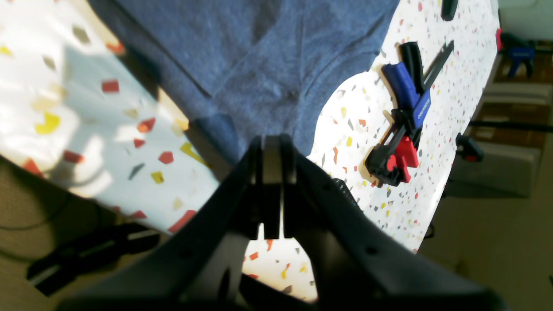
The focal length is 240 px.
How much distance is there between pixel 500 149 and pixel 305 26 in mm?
1679

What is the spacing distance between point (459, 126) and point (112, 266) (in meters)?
1.081

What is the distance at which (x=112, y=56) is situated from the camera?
13.6 centimetres

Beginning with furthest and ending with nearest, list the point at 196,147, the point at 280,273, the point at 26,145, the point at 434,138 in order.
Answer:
the point at 434,138 → the point at 280,273 → the point at 196,147 → the point at 26,145

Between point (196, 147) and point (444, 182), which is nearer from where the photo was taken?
point (196, 147)

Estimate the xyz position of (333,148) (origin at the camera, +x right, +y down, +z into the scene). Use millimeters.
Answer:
(66, -8, 281)

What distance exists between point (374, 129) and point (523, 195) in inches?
63.67

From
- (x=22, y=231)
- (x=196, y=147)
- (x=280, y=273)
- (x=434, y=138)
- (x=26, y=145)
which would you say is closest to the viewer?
(x=26, y=145)

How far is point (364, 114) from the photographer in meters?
0.309

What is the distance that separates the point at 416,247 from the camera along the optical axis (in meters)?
0.486

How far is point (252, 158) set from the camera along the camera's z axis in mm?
95

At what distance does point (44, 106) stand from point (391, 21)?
1.118 ft

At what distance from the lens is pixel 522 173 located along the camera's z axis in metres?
1.293

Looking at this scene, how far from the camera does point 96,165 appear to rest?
0.140 m

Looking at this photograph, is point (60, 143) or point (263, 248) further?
point (263, 248)

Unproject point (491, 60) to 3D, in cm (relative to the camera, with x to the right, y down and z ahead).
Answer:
(54.1, -24.1, 60.4)

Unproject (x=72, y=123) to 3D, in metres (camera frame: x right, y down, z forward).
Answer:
(-0.110, -0.017, 0.130)

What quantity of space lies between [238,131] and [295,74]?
0.076 metres

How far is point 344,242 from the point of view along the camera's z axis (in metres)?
0.058

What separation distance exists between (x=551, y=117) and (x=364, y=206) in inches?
66.17

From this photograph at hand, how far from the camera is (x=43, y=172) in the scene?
125 mm

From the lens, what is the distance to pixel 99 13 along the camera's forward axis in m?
0.128

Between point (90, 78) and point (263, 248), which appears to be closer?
point (90, 78)
